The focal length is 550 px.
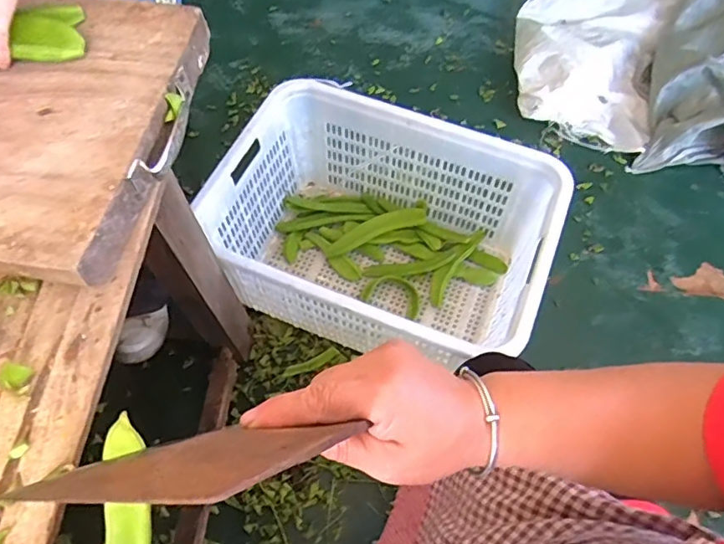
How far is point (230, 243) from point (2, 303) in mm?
635

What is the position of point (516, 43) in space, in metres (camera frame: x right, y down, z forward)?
(0.459, -0.676, 1.619)

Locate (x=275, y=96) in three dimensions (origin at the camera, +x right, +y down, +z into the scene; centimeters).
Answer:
(-17.3, -35.2, 109.7)

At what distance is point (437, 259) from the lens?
1.22 m

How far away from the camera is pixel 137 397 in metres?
1.14

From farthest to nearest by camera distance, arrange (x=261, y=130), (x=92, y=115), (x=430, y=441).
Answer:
(x=261, y=130)
(x=92, y=115)
(x=430, y=441)

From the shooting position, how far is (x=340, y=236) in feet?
4.13

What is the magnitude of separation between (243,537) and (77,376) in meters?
0.69

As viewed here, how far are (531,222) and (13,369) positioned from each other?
975 millimetres

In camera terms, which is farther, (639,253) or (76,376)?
(639,253)

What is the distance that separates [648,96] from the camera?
1504mm

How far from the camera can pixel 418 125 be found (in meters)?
1.09

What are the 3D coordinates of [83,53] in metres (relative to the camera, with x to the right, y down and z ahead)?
(-0.267, -0.210, 0.525)

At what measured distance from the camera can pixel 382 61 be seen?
1706 millimetres

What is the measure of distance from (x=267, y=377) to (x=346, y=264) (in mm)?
303

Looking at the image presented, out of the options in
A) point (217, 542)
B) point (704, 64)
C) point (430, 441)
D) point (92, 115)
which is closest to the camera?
point (430, 441)

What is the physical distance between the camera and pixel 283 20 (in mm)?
1740

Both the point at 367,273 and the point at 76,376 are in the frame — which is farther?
the point at 367,273

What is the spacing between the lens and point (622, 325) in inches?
48.05

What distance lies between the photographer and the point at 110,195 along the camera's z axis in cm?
44.7

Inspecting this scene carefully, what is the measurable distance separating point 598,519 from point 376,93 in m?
1.33

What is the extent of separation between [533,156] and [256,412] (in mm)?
859

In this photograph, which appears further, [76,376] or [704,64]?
[704,64]
